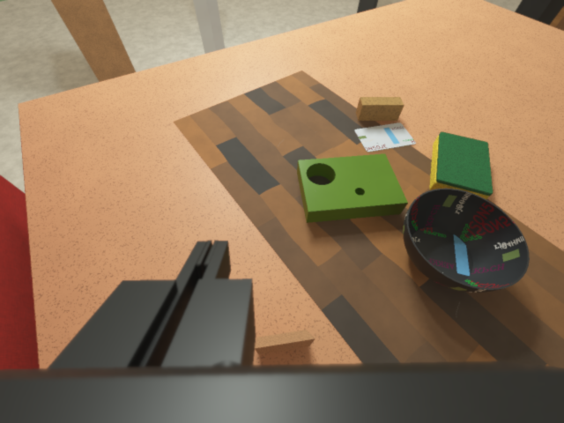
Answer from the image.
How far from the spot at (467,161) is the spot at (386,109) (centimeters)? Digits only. 14.9
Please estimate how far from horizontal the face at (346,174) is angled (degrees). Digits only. 0
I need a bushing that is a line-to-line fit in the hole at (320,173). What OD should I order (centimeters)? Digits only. 3.9
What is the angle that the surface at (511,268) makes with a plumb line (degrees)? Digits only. 16
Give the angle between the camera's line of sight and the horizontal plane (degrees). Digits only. 56
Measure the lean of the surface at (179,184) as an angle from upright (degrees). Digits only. 90
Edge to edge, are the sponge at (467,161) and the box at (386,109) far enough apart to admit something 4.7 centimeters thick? yes
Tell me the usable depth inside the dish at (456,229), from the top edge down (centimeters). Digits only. 5.0
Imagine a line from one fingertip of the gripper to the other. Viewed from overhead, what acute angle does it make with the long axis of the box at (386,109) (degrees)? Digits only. 0
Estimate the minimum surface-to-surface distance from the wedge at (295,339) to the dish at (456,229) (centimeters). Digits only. 13.0
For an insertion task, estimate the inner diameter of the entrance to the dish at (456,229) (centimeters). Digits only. 11.5
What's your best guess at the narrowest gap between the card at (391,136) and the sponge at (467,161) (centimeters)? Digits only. 2.6
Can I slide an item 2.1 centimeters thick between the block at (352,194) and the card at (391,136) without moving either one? yes
